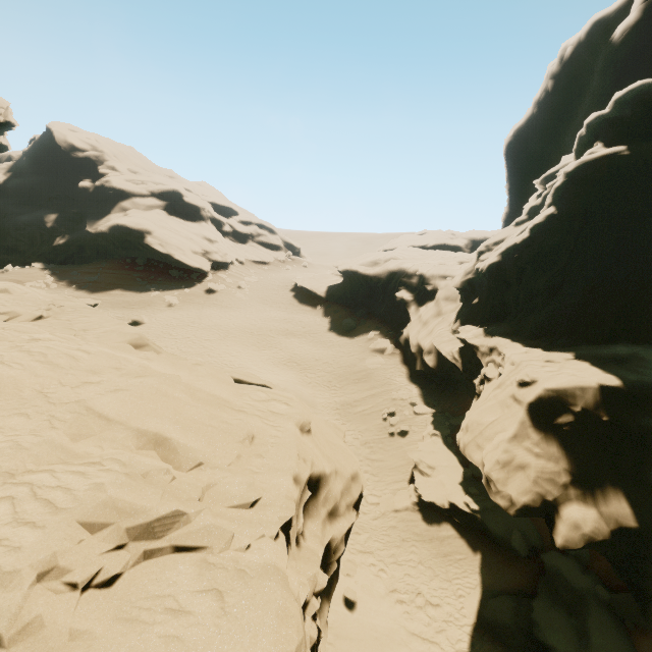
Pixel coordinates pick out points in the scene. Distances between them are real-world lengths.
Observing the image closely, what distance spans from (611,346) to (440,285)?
1597cm

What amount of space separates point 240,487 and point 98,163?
61.5 m

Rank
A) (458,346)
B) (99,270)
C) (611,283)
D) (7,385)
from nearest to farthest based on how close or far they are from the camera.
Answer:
1. (7,385)
2. (611,283)
3. (458,346)
4. (99,270)

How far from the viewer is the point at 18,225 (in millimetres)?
43031

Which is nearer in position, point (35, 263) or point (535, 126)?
point (535, 126)

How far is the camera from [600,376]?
995 centimetres

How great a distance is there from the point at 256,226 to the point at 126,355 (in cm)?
5587

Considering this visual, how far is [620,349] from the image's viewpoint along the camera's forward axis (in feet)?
35.0

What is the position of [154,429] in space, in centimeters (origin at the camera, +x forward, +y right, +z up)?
(541, -285, -171)

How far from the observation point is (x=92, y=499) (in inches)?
154

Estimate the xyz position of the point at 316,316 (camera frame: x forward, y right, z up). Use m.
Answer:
(36.94, -1.10, 1.10)

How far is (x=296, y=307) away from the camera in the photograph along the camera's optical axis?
128ft

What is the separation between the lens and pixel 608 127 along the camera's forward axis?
14000mm

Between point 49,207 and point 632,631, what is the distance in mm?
65166

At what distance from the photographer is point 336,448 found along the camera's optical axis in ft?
27.9

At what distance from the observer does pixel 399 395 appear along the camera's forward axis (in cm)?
2147

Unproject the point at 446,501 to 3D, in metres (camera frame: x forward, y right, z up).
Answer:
(13.74, 5.09, -7.41)

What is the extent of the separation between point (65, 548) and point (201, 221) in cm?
5133

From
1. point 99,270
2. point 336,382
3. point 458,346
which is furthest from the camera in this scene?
point 99,270

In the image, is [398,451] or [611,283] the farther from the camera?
[398,451]

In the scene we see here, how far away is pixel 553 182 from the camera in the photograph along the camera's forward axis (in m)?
16.9

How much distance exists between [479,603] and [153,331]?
2812 centimetres

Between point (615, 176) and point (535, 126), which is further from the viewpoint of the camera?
point (535, 126)
